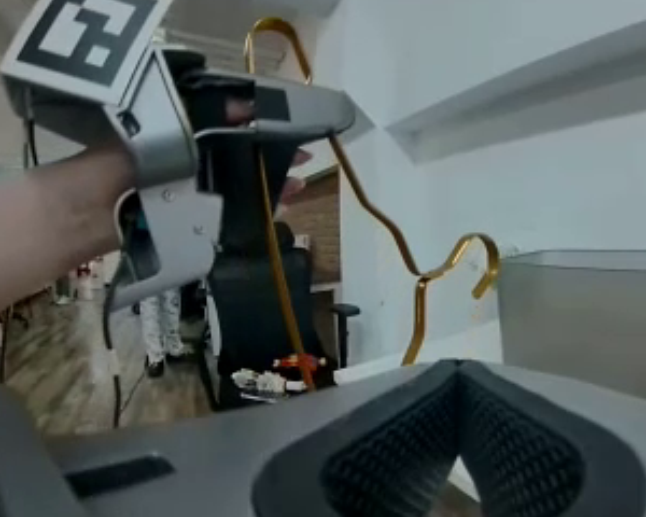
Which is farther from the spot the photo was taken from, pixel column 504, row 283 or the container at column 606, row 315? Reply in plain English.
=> I'd go with pixel column 504, row 283.
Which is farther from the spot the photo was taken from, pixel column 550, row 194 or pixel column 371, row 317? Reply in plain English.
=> I'd go with pixel column 371, row 317.
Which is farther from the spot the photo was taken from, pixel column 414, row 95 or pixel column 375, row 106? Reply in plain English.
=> I'd go with pixel column 375, row 106.
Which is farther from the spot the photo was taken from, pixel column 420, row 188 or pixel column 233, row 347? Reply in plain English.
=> I'd go with pixel column 233, row 347.
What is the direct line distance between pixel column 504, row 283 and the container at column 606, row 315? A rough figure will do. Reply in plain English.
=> That's roughly 0.18 m.
